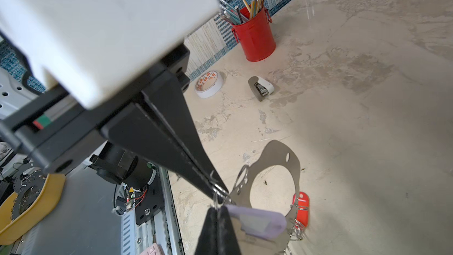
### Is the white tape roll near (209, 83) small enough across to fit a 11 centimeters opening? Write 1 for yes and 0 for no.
1

